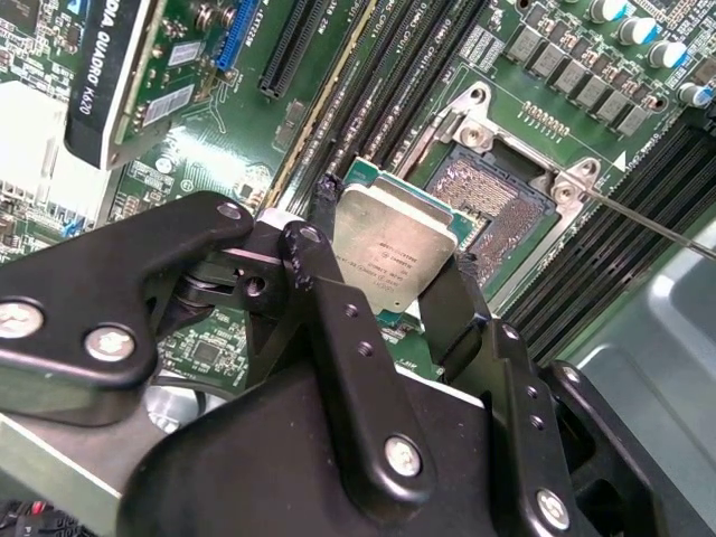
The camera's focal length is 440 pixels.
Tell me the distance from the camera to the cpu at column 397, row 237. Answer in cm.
14.9 cm
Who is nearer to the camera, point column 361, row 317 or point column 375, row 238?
point column 361, row 317
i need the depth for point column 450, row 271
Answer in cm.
14.7 cm
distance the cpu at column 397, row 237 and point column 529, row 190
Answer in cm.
6.7 cm
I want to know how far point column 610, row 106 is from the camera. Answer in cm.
15.9 cm
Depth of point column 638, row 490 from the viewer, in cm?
8.8 cm
